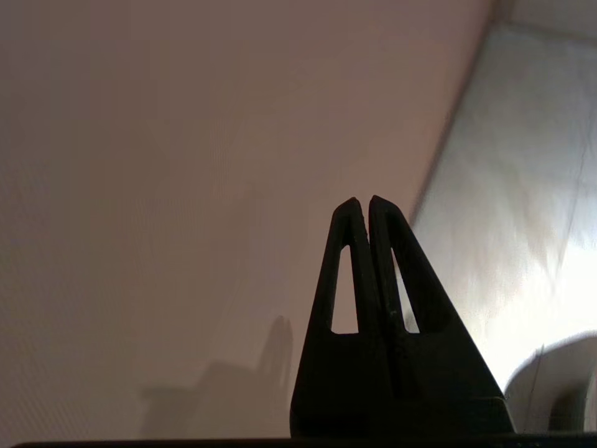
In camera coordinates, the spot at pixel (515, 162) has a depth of 91.1 centimeters.
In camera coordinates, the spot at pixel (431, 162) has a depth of 86.5 centimeters.
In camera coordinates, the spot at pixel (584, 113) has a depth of 93.4 centimeters.
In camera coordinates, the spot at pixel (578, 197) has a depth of 83.4 centimeters.
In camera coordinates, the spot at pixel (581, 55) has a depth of 102.2 centimeters.
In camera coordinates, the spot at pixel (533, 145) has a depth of 92.2 centimeters.
